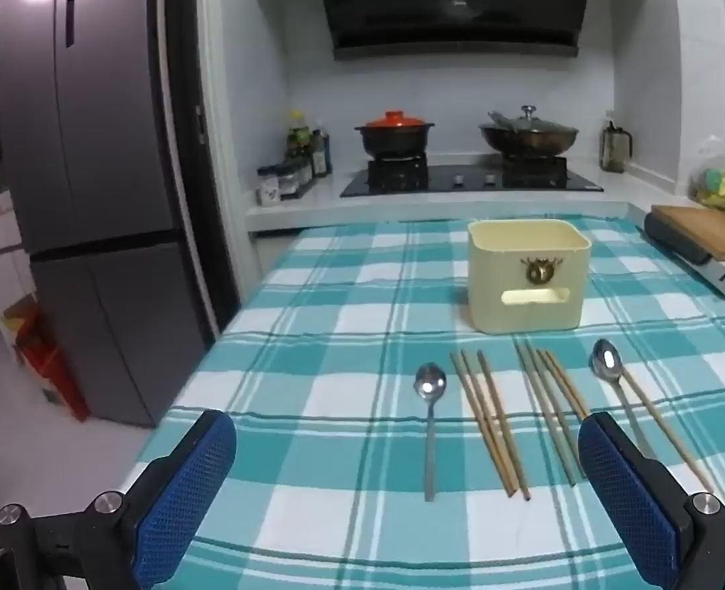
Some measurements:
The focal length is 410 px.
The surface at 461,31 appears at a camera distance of forty-four inches.
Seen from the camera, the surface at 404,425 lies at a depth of fifteen inches.
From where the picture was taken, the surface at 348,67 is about fifty-two inches away.
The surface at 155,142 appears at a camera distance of thirty-seven inches.
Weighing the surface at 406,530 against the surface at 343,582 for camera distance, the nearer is the surface at 343,582.
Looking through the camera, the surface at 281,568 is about ten inches away.
